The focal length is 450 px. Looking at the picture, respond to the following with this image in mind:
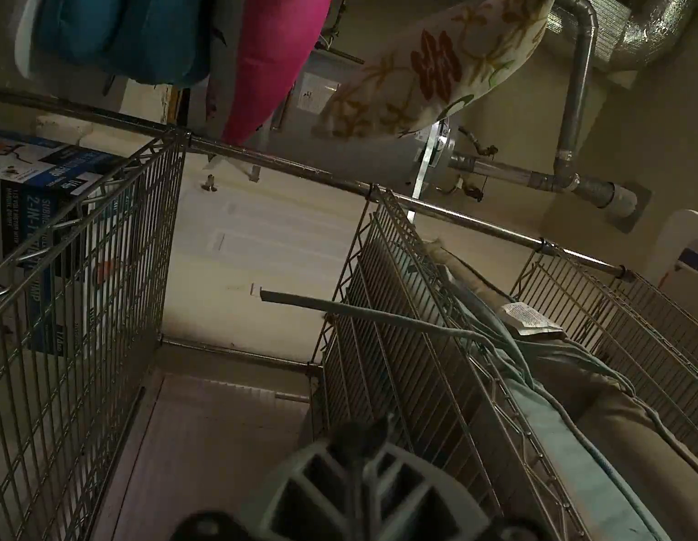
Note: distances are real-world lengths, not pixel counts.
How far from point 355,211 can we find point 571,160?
122.0 cm

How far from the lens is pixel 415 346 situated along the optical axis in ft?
1.731

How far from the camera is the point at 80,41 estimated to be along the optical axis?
21.19 inches

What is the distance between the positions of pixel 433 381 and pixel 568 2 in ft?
8.024

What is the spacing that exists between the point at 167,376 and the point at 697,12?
3277 millimetres

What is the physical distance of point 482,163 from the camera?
8.835 feet

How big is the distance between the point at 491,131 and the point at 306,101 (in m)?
1.351

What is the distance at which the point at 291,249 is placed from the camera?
176.9 cm

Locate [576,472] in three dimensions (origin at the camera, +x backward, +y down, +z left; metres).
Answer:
(-0.296, 0.145, -0.167)

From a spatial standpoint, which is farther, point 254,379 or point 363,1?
point 363,1

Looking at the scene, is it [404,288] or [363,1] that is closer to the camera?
[404,288]

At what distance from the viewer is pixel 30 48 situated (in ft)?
1.719

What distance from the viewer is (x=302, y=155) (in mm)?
2439

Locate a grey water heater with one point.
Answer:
(386,152)

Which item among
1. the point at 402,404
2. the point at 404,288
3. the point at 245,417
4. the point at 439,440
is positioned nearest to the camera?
the point at 439,440

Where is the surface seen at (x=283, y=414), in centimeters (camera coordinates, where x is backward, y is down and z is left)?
(-106.7, 34.8, 16.5)

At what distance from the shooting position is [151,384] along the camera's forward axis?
3.339 ft

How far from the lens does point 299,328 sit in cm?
124.7
